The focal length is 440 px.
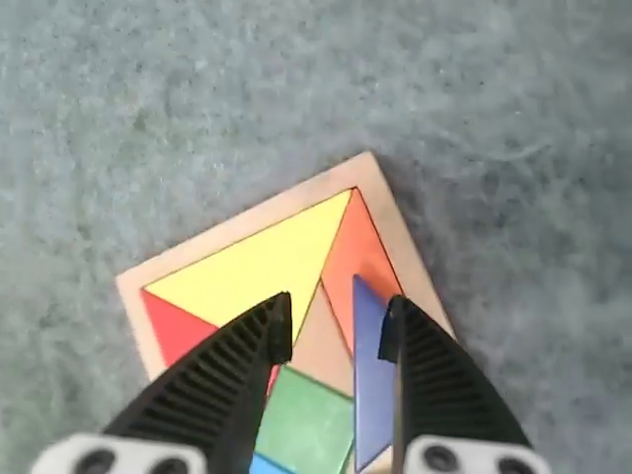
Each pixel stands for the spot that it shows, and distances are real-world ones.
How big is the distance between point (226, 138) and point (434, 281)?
103 mm

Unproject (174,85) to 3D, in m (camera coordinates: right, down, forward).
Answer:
(-0.067, -0.067, 0.196)

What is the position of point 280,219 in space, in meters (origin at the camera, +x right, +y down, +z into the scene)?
(-0.017, -0.007, 0.170)

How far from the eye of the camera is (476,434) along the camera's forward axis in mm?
81

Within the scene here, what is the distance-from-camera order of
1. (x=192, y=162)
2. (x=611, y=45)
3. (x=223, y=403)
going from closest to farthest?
1. (x=223, y=403)
2. (x=611, y=45)
3. (x=192, y=162)

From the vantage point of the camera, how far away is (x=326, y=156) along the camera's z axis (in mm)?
175

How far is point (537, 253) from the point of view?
15.2 cm

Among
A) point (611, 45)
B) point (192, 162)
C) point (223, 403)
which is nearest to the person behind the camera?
point (223, 403)

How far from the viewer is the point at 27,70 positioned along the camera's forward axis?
22.1 cm

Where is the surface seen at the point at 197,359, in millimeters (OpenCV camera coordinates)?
(-29, 27, 99)

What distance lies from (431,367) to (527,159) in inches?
3.56

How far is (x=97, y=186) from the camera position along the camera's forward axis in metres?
0.21

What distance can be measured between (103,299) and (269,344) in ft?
0.41

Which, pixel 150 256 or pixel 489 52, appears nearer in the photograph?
pixel 489 52

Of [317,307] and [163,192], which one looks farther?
[163,192]

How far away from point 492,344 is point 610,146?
7.6 cm

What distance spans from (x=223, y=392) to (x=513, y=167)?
0.396 ft

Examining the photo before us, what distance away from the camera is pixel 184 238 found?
0.631 ft

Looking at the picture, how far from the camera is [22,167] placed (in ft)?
0.72

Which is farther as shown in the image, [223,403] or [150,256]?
[150,256]

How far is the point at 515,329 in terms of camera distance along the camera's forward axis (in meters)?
0.15

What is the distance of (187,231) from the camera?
19.2 centimetres

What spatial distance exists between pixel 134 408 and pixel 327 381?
0.09 m
